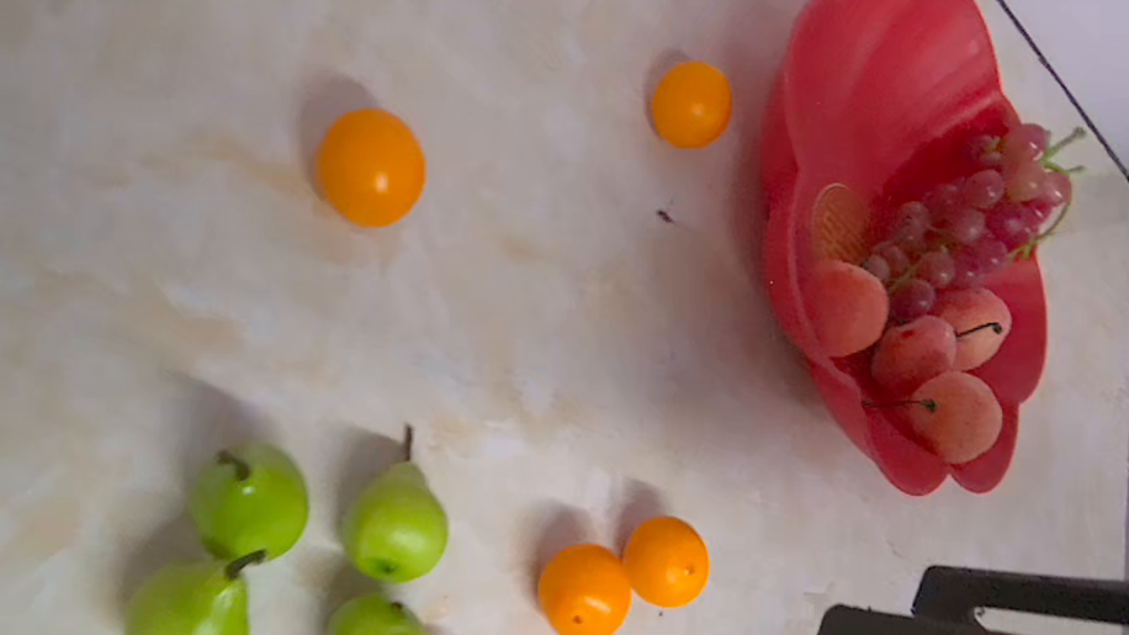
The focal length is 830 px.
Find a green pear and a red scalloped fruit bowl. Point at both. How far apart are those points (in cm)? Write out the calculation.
Green pear: at (185, 618), depth ≈ 20.4 cm
Red scalloped fruit bowl: at (883, 100), depth ≈ 44.9 cm
Difference across the image ≈ 36.1 cm
Depth difference = 44.9 − 20.4 = 24.5 cm
Straight-line distance = √(difference across the image² + depth difference²) = √(36.1² + 24.5²) = 43.6 cm
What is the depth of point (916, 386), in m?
0.420
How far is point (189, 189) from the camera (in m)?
0.237
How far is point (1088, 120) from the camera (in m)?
0.723
